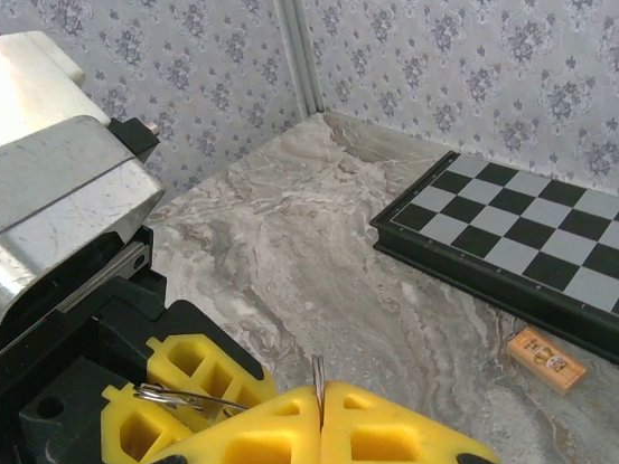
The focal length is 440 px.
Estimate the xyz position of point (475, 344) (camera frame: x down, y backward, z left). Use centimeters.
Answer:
(11.0, -42.0, -16.1)

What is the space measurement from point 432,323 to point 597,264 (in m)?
0.166

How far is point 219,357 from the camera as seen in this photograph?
14.1 centimetres

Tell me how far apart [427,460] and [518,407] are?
1.196 feet

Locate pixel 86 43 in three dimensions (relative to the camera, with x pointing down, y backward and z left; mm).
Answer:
(-267, -623, 314)

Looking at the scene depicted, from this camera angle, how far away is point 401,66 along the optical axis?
2.297ft

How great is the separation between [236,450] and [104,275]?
0.322ft

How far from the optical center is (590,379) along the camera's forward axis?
370 millimetres

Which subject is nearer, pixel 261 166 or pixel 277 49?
pixel 261 166

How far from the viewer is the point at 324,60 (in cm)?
83.3

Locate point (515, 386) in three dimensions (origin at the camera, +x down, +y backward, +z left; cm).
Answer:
(13.7, -38.0, -18.3)

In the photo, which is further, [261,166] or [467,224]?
[261,166]

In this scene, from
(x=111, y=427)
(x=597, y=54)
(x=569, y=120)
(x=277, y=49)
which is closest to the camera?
(x=111, y=427)

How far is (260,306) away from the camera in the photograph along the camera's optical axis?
0.516 metres

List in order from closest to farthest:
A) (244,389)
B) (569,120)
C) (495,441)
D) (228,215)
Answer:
(244,389) < (495,441) < (569,120) < (228,215)

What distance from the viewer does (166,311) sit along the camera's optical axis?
0.142m

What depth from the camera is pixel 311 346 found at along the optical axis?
0.459m

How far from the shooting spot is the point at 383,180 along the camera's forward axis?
0.656 meters

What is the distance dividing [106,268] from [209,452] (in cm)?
10.0

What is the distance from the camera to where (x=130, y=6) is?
2.107 feet

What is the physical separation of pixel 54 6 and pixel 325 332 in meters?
0.550

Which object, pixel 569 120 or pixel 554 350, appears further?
pixel 569 120

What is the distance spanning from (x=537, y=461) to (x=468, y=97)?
48.6cm
